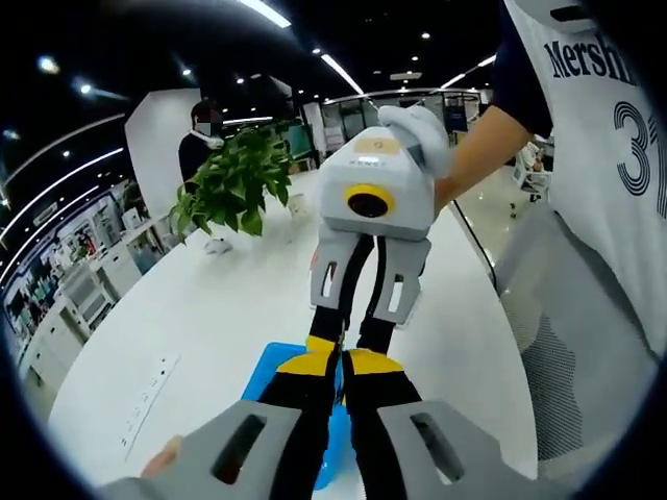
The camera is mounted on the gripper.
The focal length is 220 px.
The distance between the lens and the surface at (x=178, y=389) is 250 mm.
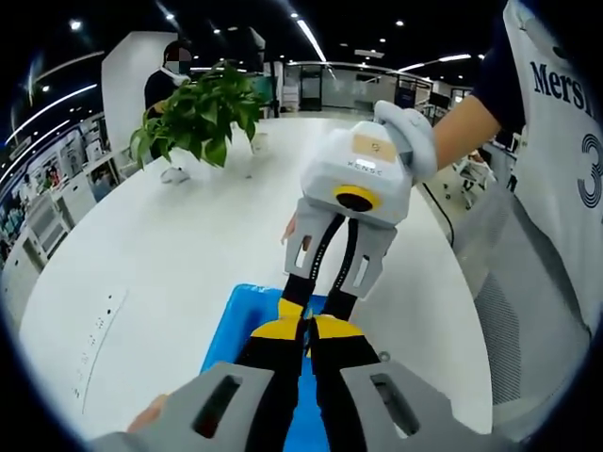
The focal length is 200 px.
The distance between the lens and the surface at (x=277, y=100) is 1505 mm.
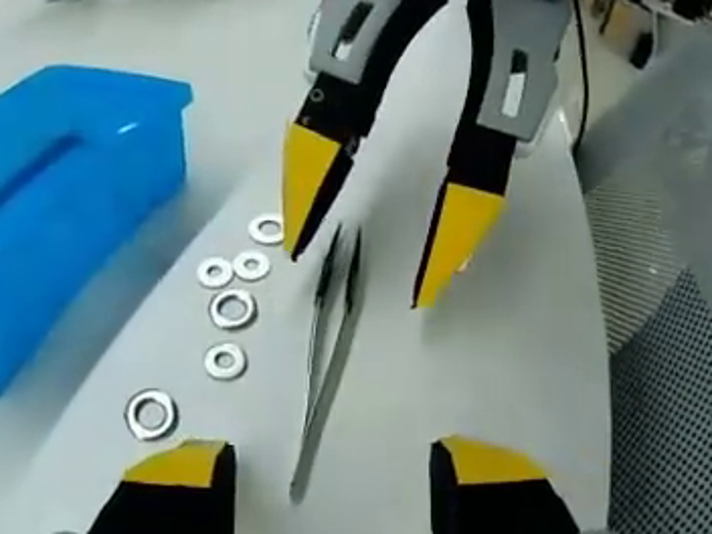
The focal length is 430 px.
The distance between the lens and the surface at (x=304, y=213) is 158 mm.
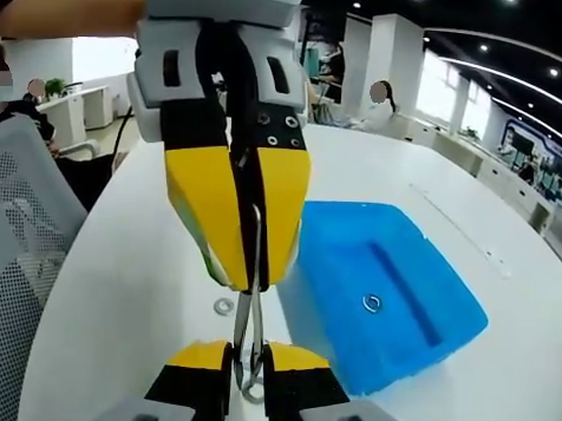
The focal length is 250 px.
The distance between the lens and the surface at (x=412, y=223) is 235 mm.
